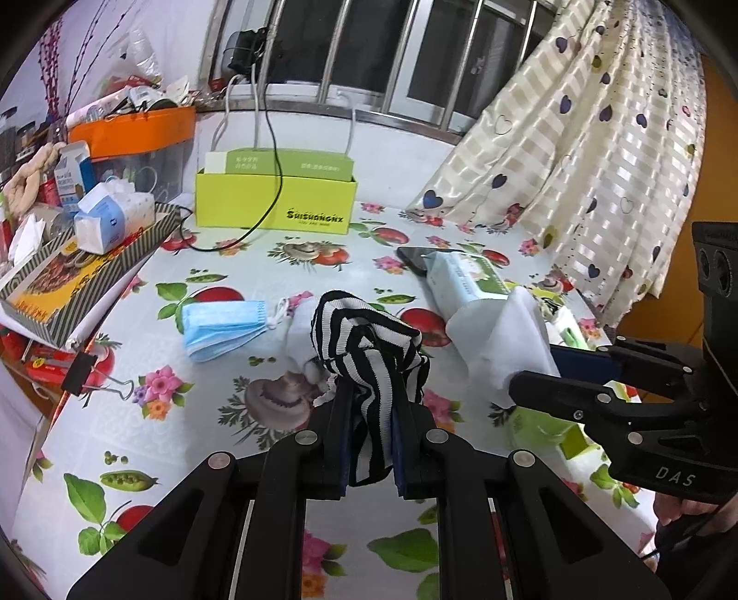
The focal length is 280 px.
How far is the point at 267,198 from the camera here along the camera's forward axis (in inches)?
16.09

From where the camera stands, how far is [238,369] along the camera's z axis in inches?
9.10

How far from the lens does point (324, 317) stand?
115mm

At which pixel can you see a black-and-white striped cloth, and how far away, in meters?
(369,351), 0.103 meters

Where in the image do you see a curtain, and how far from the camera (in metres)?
(577, 162), 0.533 metres

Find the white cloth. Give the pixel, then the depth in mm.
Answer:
(508, 333), 124 mm

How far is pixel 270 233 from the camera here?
1.420ft

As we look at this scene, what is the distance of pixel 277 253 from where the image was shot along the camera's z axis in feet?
1.274

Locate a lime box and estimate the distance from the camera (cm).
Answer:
[281,205], 42.3 cm

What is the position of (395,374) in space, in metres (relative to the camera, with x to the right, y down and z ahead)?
(0.010, 0.023, 0.100)

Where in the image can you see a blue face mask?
(222,328)

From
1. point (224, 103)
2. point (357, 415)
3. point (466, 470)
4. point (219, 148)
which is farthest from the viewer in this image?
point (219, 148)

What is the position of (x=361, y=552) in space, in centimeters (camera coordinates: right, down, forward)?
(-0.3, 16.0, 13.7)

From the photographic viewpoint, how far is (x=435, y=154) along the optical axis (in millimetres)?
567

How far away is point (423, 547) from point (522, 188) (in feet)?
2.344

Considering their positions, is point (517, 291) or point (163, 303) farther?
point (163, 303)

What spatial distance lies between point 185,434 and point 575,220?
874 millimetres

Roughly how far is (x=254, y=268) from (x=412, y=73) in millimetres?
592

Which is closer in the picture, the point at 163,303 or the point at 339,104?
the point at 163,303

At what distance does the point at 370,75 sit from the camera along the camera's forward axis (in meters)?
0.518

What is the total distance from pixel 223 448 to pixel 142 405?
85 mm

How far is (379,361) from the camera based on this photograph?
0.100 m

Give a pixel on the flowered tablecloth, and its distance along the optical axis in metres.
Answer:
(185, 439), 0.168 metres
